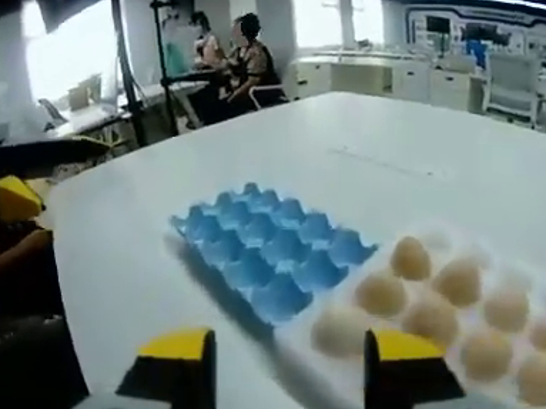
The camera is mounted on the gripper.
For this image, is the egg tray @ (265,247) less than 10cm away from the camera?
no
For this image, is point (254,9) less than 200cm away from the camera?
no
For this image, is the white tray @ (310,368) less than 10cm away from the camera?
no
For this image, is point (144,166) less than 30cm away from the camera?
no
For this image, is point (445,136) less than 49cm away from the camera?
no
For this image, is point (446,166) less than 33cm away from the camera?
no
